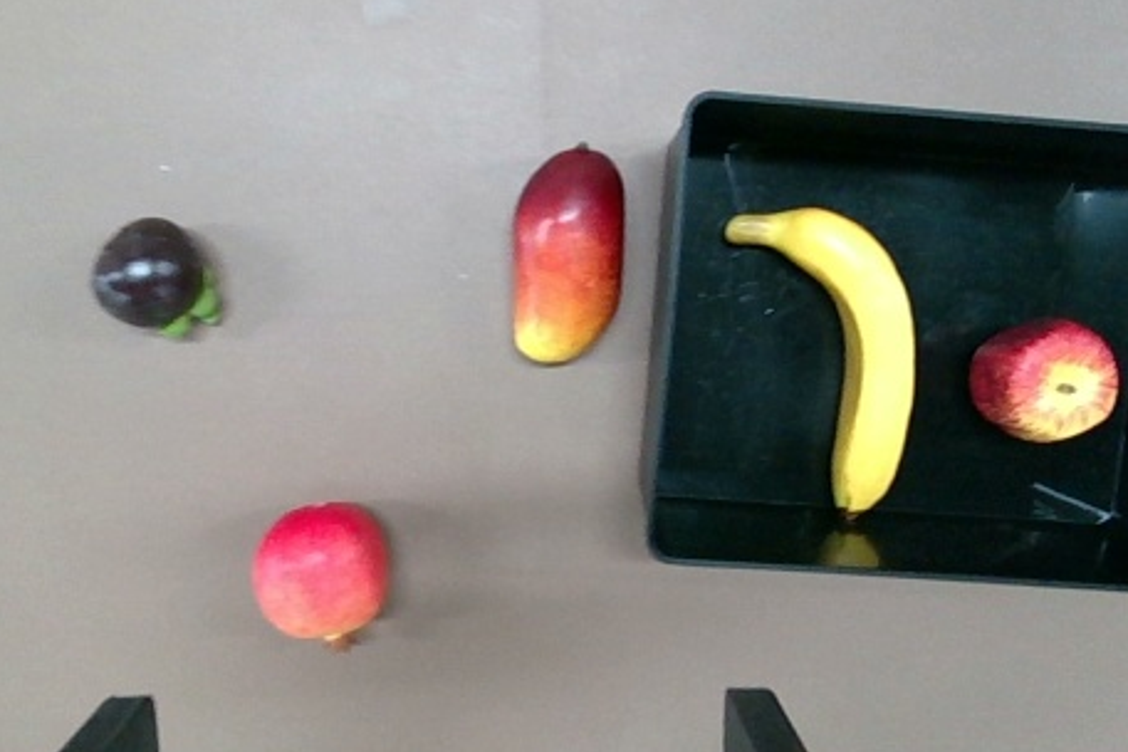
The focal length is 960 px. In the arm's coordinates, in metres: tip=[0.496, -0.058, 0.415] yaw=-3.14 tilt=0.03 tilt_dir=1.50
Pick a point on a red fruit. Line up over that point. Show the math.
Red fruit: at (320, 565)
Where the gripper would land: (492, 370)
Offset right in the image ≈ -0.096 m
Offset up in the image ≈ -0.098 m
Image right, in the arm's axes = (cos(yaw), sin(yaw)) = (cos(-3.14), sin(-3.14)) = (-1.000, -0.002)
Image up, in the arm's axes = (-sin(yaw), cos(yaw)) = (0.002, -1.000)
Move = offset right · image right + offset up · image up = -0.096 · (-1.000, -0.002) + (-0.098) · (0.002, -1.000) = (0.096, 0.098) m
Goal = tip + move = (0.496, -0.058) + (0.096, 0.098) = (0.592, 0.040) m
Length of the move = √(0.096² + 0.098²) = 0.137 m
Lined up before the move (within 0.02 m)? 0.137 ≥ 0.02, so no
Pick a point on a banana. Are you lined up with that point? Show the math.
Banana: at (827, 243)
Where the gripper would land: (492, 370)
Offset right in the image ≈ 0.189 m
Offset up in the image ≈ 0.074 m
Image right, in the arm's axes = (cos(yaw), sin(yaw)) = (cos(-3.14), sin(-3.14)) = (-1.000, -0.002)
Image up, in the arm's axes = (-sin(yaw), cos(yaw)) = (0.002, -1.000)
Move = offset right · image right + offset up · image up = 0.189 · (-1.000, -0.002) + 0.074 · (0.002, -1.000) = (-0.189, -0.074) m
Goal = tip + move = (0.496, -0.058) + (-0.189, -0.074) = (0.307, -0.132) m
Length of the move = √((-0.189)² + (-0.074)²) = 0.203 m
Lined up (within 0.02 m)? 0.203 ≥ 0.02, so no
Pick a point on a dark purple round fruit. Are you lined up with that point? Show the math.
Dark purple round fruit: at (149, 265)
Where the gripper would land: (492, 370)
Offset right in the image ≈ -0.185 m
Offset up in the image ≈ 0.068 m
Image right, in the arm's axes = (cos(yaw), sin(yaw)) = (cos(-3.14), sin(-3.14)) = (-1.000, -0.002)
Image up, in the arm's axes = (-sin(yaw), cos(yaw)) = (0.002, -1.000)
Move = offset right · image right + offset up · image up = -0.185 · (-1.000, -0.002) + 0.068 · (0.002, -1.000) = (0.185, -0.068) m
Goal = tip + move = (0.496, -0.058) + (0.185, -0.068) = (0.681, -0.126) m
Length of the move = √(0.185² + (-0.068)²) = 0.197 m
Lined up (within 0.02 m)? 0.197 ≥ 0.02, so no
